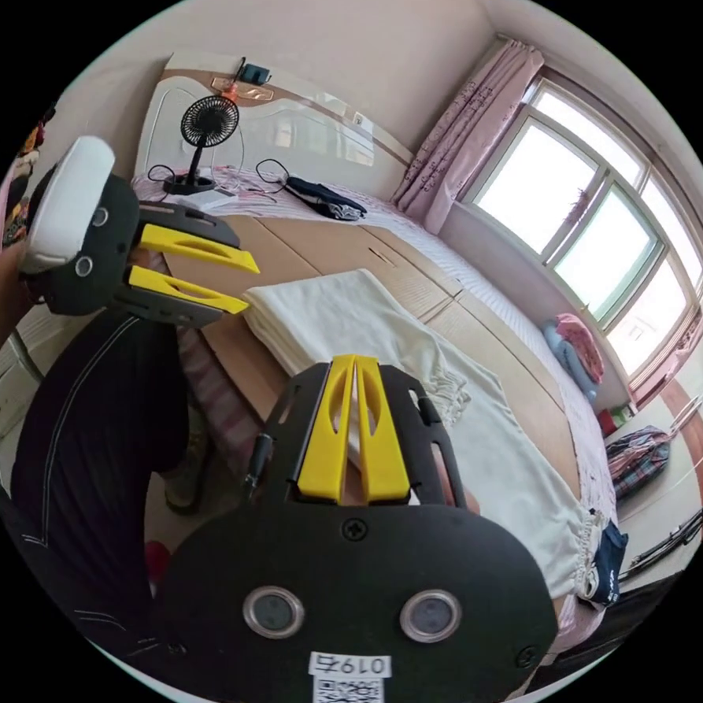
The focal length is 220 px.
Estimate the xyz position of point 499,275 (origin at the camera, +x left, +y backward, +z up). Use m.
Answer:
(-1.908, -2.405, 1.002)

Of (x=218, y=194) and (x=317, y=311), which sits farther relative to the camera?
(x=218, y=194)

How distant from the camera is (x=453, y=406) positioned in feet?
1.427

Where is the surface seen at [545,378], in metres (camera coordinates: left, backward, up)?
(-1.145, -1.007, -0.145)

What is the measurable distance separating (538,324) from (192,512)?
145.79 inches

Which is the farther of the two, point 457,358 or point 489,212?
point 489,212

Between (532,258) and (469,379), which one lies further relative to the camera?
(532,258)

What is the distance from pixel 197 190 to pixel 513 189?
137.64 inches

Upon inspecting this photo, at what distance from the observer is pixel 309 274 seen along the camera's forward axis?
58.0 cm

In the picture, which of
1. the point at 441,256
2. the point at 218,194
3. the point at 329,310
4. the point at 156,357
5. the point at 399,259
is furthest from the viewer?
the point at 441,256

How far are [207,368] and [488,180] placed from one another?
12.033ft

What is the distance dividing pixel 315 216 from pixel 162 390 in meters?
1.069

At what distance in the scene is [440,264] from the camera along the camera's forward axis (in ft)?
5.076

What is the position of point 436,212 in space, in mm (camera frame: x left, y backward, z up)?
(-1078, -2398, 1781)

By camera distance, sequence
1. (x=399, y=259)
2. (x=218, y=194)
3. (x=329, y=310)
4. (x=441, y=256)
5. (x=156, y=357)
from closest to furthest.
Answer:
(x=156, y=357) → (x=329, y=310) → (x=218, y=194) → (x=399, y=259) → (x=441, y=256)

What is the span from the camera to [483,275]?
243.7 cm

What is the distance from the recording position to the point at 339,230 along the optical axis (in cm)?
96.9

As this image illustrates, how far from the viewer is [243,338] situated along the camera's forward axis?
0.358m

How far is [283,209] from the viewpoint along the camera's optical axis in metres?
0.914

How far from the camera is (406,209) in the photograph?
2611 mm

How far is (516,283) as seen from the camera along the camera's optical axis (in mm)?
2319

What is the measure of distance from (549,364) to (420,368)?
1768 millimetres

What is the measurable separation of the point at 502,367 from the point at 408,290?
49.2 cm
